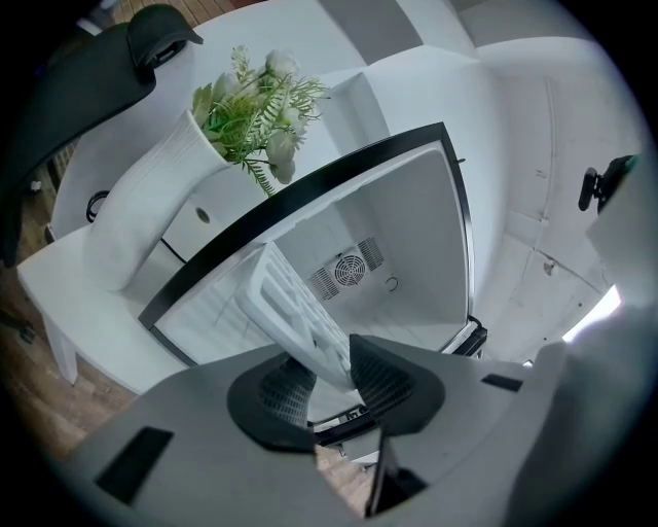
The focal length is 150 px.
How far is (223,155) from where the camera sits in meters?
0.11

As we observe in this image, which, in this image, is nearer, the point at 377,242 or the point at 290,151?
the point at 290,151

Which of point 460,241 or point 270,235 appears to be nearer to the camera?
point 270,235

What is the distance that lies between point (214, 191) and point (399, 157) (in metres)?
0.59

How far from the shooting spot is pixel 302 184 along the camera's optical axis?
11.7cm

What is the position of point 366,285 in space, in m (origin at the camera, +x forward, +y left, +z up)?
(0.408, -0.099, -0.066)

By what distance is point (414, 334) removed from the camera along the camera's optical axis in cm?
32.0

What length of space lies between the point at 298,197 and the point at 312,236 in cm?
21.6

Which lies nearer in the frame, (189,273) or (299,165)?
(189,273)

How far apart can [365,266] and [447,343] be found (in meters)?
0.27

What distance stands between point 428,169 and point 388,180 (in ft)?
0.27

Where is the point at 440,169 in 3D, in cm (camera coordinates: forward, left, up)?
(15.3, -13.8, 11.5)

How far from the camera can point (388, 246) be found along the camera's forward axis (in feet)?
1.26

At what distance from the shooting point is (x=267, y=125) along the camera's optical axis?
106mm

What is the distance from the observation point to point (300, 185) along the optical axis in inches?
4.59

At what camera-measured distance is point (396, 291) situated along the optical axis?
438 mm

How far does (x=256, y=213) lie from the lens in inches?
4.47
